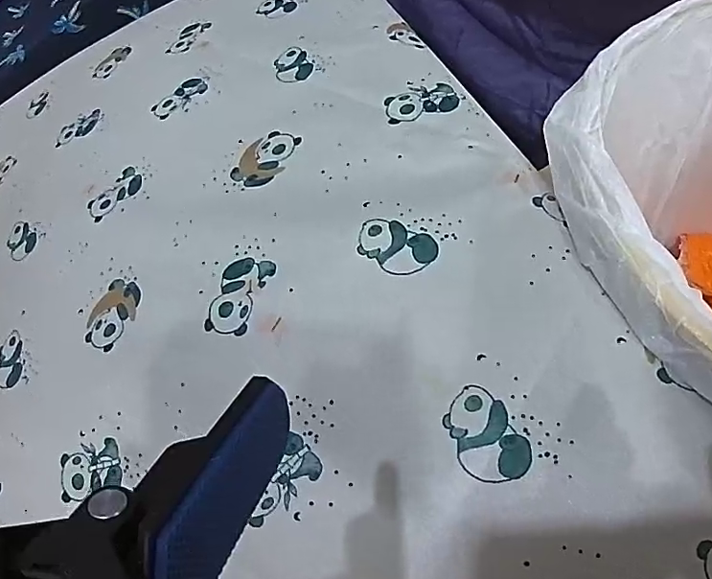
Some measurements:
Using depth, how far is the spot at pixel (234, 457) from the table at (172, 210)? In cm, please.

19.6

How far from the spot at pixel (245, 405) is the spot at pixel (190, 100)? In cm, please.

25.5

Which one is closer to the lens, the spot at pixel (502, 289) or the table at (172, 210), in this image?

spot at pixel (502, 289)

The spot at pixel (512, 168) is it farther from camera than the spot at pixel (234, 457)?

yes

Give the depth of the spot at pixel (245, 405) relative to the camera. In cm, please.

10.9

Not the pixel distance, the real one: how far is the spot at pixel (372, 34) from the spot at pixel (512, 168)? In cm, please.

13.4

